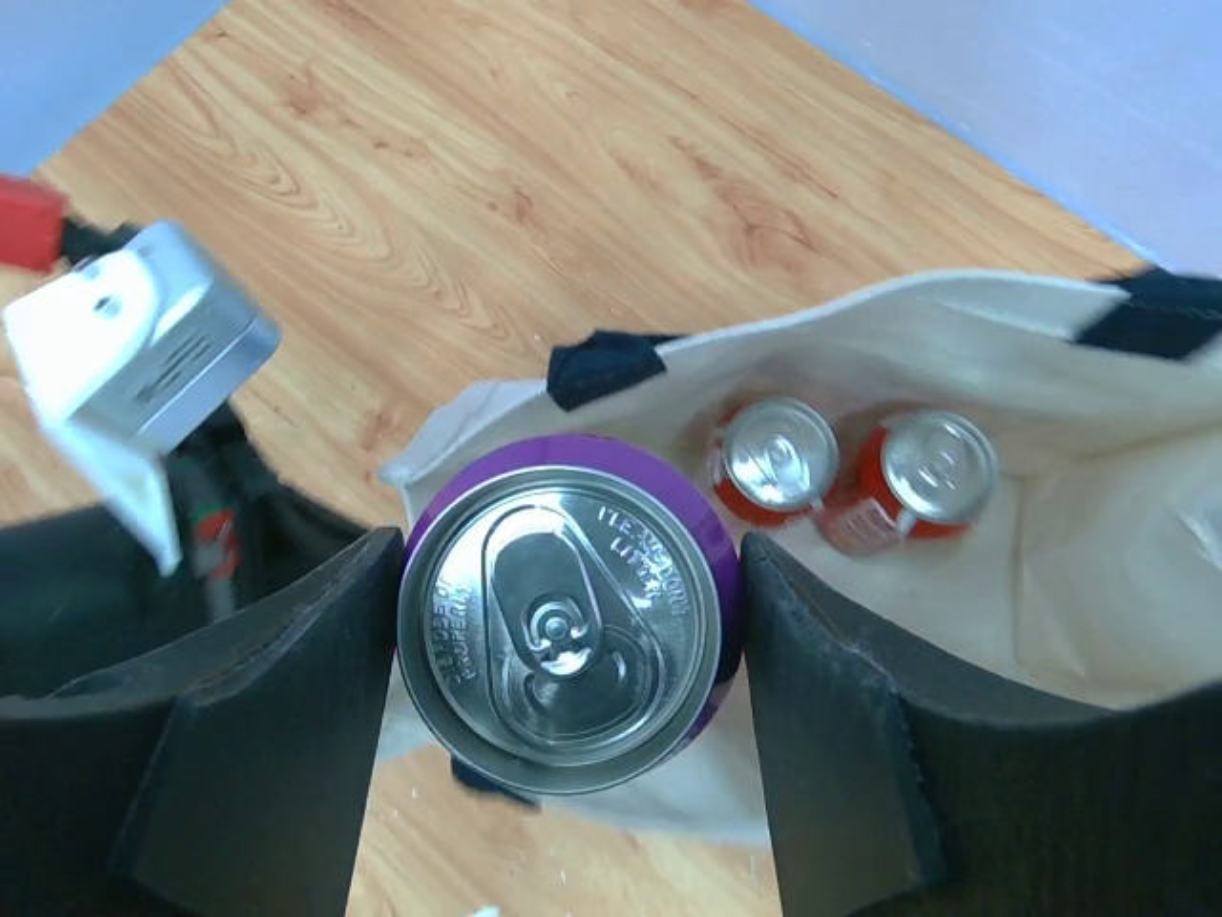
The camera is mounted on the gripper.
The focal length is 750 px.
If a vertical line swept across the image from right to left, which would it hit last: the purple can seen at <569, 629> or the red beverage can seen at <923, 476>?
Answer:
The purple can
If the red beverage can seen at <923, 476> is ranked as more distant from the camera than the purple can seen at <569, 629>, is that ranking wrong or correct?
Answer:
Correct
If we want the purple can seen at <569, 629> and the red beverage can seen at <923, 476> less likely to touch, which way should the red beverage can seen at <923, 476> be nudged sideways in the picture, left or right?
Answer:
Right
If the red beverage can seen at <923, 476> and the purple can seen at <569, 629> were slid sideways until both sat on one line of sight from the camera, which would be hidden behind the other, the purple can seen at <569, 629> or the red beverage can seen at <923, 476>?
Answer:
The red beverage can
